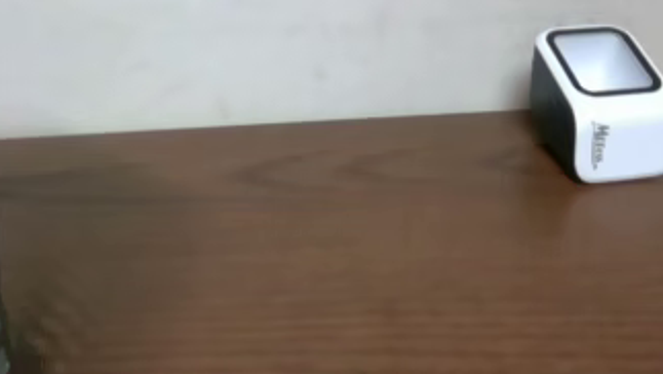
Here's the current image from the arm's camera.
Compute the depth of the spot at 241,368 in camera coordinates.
343mm.
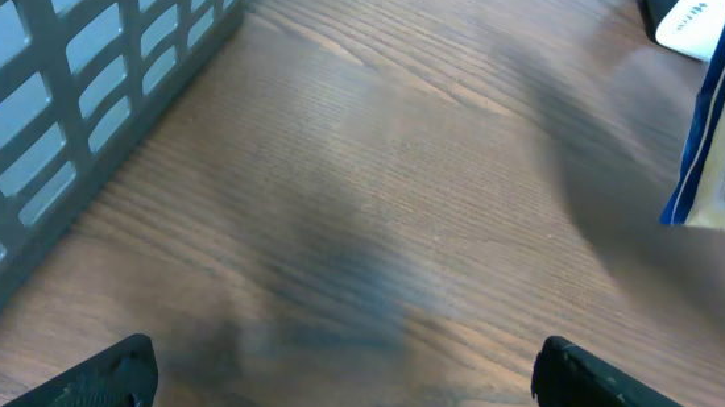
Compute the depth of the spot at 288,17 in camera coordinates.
300mm.
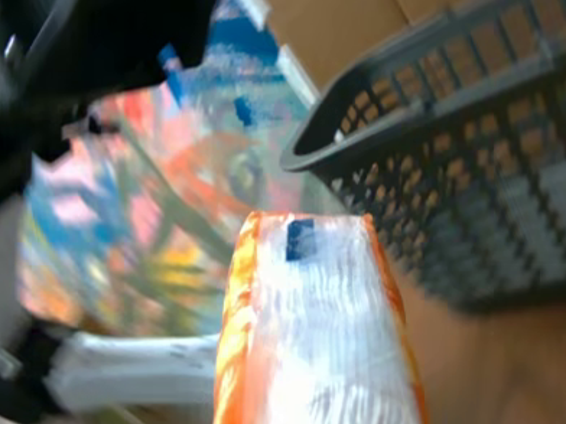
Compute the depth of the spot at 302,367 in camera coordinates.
76mm.
